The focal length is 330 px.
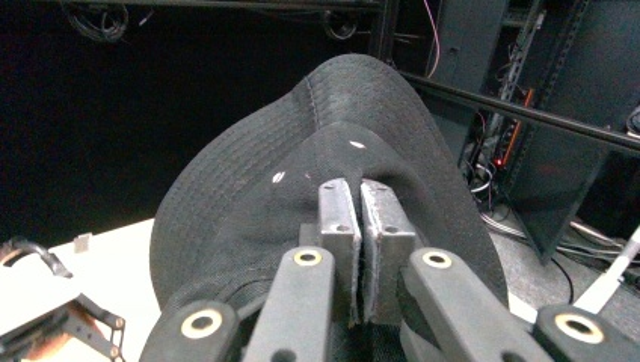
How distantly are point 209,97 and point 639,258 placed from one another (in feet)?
6.592

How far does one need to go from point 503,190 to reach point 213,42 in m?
1.653

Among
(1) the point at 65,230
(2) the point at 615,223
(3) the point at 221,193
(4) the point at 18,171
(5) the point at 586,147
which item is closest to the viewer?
(3) the point at 221,193

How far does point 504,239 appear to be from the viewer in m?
1.693

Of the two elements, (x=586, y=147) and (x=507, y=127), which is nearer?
(x=586, y=147)

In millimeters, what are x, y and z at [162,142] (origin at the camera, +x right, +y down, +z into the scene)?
(-558, -136, 1161)

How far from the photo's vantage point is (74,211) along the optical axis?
1.093m

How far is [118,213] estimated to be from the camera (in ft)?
3.886

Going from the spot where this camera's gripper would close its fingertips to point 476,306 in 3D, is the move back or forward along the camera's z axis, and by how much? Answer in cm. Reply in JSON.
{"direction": "back", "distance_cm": 5.3}

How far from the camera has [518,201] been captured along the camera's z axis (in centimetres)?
172.0

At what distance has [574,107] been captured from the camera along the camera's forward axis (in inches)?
54.49

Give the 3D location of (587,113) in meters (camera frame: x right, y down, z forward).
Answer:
(1.061, -0.265, 1.287)

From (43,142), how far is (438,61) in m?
1.407

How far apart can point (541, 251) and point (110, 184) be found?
175.5cm

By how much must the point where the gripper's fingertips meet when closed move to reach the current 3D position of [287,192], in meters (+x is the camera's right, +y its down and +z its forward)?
(-0.021, -0.002, 0.013)

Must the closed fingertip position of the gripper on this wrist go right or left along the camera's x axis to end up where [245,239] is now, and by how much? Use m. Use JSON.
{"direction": "left", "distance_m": 0.035}

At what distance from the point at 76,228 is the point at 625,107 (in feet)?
6.278

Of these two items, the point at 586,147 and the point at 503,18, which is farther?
the point at 586,147

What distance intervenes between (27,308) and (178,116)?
101.4 cm

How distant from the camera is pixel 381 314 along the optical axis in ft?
0.278

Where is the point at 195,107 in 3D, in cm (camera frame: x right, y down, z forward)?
(-44.5, -26.2, 117.5)

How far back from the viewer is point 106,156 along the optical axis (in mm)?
1075

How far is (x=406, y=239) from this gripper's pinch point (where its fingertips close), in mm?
36

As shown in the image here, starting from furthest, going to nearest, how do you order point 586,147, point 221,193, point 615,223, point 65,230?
point 615,223, point 586,147, point 65,230, point 221,193

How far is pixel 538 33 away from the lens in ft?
5.116

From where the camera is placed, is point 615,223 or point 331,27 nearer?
point 331,27

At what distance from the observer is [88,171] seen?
3.487 feet
